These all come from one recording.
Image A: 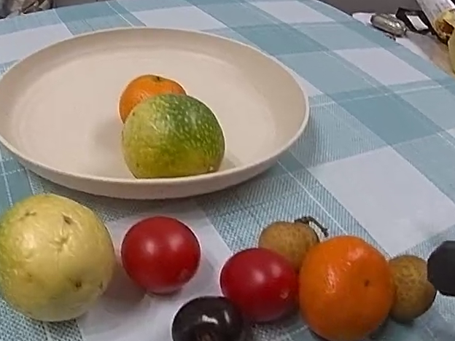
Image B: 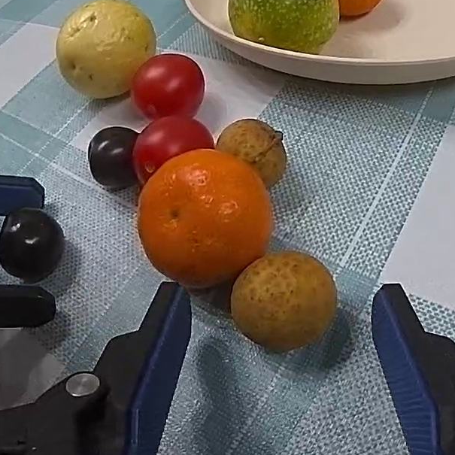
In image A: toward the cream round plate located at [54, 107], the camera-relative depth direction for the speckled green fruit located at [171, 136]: farther
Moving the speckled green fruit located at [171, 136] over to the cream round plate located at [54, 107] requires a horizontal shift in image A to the left.
